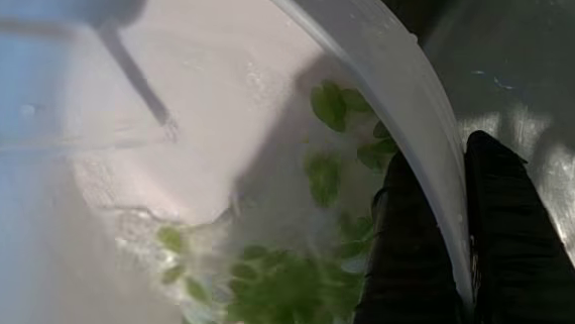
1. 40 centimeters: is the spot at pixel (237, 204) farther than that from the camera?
nope
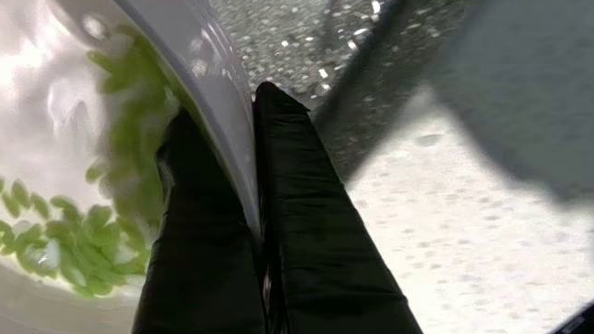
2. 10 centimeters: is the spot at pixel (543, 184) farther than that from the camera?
yep
